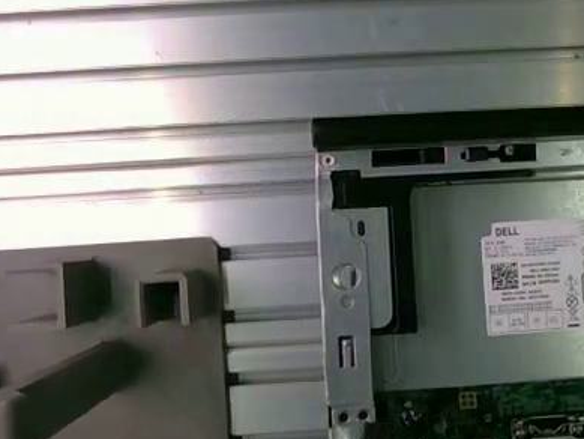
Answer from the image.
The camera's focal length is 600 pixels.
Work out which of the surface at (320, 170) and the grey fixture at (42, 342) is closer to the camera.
Should be the surface at (320, 170).
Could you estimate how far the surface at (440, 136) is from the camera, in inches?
8.3 inches.
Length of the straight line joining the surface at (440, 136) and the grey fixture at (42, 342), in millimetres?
It comes to 292 millimetres.
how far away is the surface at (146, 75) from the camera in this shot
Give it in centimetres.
Approximately 39.3 centimetres.
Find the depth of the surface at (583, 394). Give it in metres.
It's roughly 0.350 metres from the lens.
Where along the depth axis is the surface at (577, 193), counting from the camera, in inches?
That's 8.5 inches.
